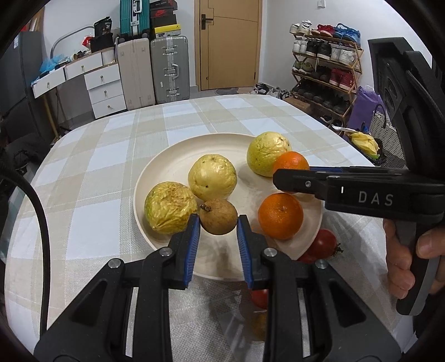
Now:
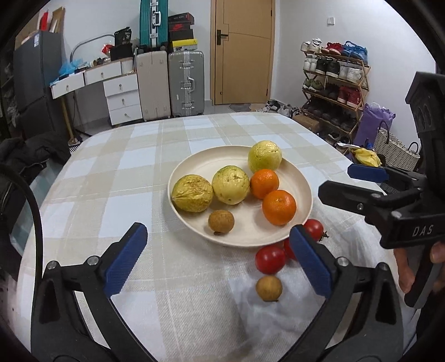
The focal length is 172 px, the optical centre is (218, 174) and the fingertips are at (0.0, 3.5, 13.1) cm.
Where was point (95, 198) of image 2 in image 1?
[63, 210]
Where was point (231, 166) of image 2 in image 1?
[212, 156]
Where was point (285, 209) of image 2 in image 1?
[289, 221]
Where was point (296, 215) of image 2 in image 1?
[302, 226]
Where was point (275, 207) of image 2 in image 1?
[276, 218]
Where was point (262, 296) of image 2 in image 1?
[260, 338]
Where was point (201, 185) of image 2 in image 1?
[180, 193]
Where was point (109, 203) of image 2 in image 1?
[76, 215]
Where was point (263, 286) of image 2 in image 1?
[260, 326]
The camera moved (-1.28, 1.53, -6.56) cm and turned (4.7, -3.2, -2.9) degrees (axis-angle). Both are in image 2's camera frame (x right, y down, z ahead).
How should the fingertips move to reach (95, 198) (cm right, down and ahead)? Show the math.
Same point in image 1: (63, 210)
Lens distortion: too large to triangulate
Depth ≈ 26.3 cm
Right of the camera ≈ -23.3 cm
Down from the camera ≈ 4.5 cm
Offset = (right, down, depth) − fingertips = (-23.3, 4.5, 26.3) − (0.0, 3.5, 13.1) = (-23.3, 1.0, 13.2) cm
Between the fingers? no
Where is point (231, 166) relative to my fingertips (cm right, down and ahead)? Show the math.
Same point in image 1: (212, 156)
Lens distortion: small
Without the rotation = (212, 156) rotated by (-4.7, 3.2, 2.9) degrees = (222, 170)
Parallax in x = 222 − 231 = -9 px, too small to triangulate
Depth ≈ 24.7 cm
Right of the camera = (x − centre x) × depth ÷ focal length = (231 − 218) × 24.7 ÷ 172 = 1.9 cm
Down from the camera = (y − centre y) × depth ÷ focal length = (166 − 174) × 24.7 ÷ 172 = -1.1 cm
Offset = (right, down, depth) − fingertips = (1.9, -1.1, 24.7) − (0.0, 3.5, 13.1) = (1.9, -4.6, 11.6) cm
Between the fingers? no
